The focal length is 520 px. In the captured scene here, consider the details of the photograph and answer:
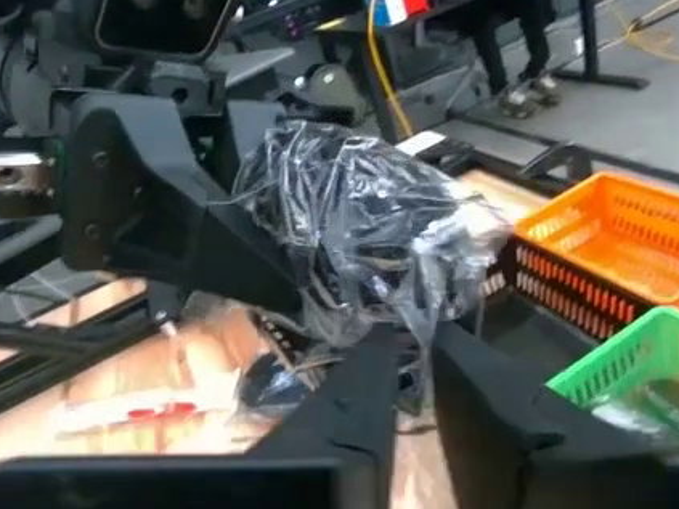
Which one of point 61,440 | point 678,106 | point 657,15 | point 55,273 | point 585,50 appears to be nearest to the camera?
point 61,440

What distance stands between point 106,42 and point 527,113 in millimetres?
3095

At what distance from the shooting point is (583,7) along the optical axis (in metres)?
2.896

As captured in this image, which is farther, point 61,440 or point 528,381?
point 61,440

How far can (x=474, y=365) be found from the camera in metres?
0.081

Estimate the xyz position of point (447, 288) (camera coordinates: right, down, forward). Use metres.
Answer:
(0.025, 0.008, 0.118)

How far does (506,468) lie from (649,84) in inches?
130.30

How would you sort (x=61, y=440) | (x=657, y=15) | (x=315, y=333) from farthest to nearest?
(x=657, y=15)
(x=61, y=440)
(x=315, y=333)

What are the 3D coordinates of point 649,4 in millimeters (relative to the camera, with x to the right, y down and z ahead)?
(2209, -1785, 3538)

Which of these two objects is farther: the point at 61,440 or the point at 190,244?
the point at 61,440

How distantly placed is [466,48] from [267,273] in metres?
3.761

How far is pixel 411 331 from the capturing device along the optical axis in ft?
0.390

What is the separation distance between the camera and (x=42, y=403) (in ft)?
1.783

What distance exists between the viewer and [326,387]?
0.075 m

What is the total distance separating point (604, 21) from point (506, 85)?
1086 mm

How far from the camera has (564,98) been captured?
2965 millimetres

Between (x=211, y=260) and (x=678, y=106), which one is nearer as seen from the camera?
(x=211, y=260)

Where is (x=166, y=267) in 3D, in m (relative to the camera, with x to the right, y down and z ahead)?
(-0.053, 0.004, 0.165)

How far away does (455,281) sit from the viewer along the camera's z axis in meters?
0.119

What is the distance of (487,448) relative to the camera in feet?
0.228

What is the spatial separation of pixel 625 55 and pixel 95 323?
3597 millimetres

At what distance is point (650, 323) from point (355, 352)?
0.284m

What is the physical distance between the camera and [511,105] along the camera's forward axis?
297.7cm
